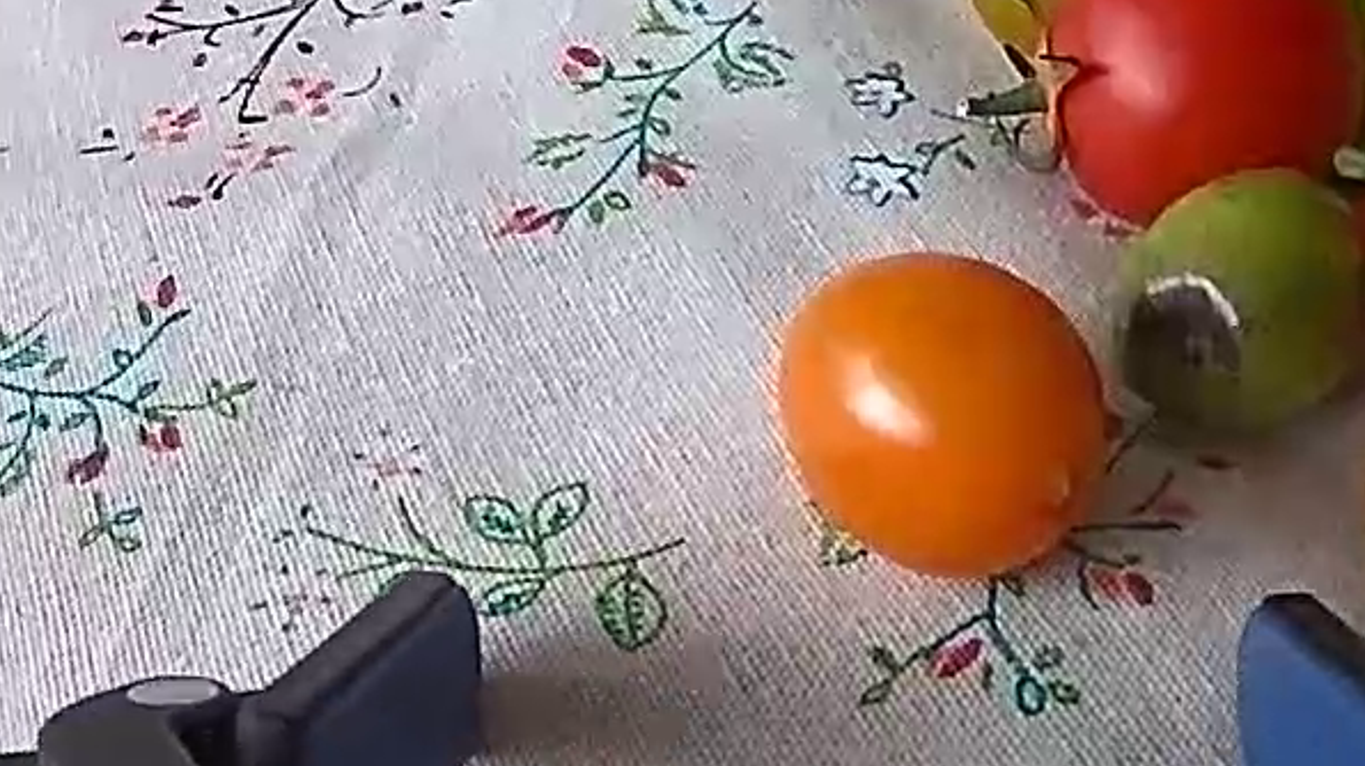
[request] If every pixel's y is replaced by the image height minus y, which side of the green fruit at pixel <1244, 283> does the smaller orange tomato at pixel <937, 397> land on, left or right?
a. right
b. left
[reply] b
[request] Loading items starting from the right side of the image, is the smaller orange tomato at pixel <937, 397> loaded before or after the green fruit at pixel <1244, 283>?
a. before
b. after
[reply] b
